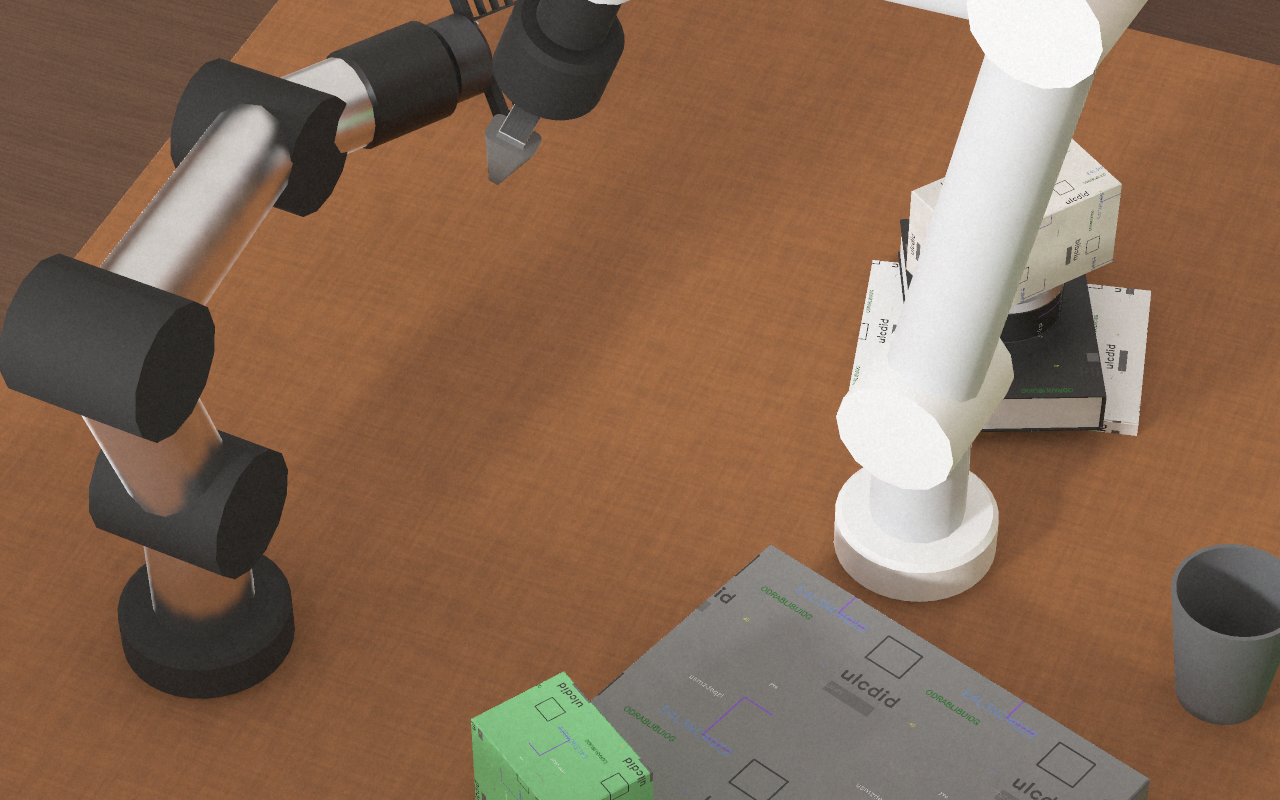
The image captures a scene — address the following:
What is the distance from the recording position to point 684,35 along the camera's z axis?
262.5 cm

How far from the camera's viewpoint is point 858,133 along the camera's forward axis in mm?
2541

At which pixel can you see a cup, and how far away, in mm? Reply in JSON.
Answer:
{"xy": [1225, 631], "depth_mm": 2155}

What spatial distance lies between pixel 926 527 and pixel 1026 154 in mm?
333

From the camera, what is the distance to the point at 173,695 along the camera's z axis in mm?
2154

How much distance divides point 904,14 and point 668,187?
272 mm

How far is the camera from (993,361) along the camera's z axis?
7.010 feet

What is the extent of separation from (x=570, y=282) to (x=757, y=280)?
0.132m

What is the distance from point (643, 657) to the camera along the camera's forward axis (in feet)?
6.889

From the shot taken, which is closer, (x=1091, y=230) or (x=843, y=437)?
(x=843, y=437)

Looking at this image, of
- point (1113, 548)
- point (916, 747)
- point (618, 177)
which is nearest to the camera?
point (916, 747)

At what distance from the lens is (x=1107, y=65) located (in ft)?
8.519

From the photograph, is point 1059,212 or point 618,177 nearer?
point 1059,212

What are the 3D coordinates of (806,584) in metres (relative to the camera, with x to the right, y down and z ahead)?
(0.104, 0.115, 2.142)

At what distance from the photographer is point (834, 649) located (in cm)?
210.4

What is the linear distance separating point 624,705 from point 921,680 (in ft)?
0.594

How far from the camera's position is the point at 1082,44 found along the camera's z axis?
1844 mm

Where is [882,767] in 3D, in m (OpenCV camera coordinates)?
(0.144, 0.218, 2.037)
